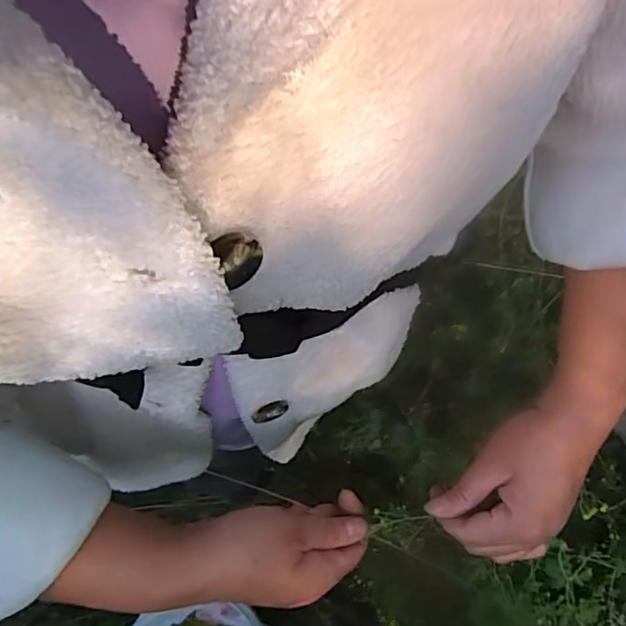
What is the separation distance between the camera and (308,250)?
0.764 feet

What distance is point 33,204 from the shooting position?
183 mm

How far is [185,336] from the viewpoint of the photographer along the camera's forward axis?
210mm

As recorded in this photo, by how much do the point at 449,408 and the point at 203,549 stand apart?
1.918 ft

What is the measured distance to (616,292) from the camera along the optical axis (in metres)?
0.31

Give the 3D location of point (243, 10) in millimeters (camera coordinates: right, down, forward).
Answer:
(-15, -70, 142)

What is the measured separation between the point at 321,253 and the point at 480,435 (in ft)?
2.13

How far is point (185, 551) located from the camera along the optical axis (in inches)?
11.88

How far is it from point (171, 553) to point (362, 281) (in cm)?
17.7

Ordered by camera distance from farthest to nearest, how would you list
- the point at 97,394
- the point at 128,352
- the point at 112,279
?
the point at 97,394 → the point at 128,352 → the point at 112,279

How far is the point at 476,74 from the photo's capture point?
196mm

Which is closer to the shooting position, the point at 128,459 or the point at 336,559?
the point at 336,559

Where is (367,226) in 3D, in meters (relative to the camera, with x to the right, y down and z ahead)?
(0.024, -0.035, 0.234)

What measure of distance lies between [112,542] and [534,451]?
239mm

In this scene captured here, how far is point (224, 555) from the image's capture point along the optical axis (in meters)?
0.30

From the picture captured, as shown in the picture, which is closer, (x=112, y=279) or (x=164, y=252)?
(x=164, y=252)

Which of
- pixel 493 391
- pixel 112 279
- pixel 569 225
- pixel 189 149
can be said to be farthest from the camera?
pixel 493 391

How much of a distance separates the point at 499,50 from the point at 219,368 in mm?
227

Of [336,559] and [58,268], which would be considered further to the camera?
[336,559]

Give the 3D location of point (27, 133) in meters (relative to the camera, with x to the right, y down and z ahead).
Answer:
(-0.074, -0.047, 0.167)

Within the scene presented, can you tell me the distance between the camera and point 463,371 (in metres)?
0.82

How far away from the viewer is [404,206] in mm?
230

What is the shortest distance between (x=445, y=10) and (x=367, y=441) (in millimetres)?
752
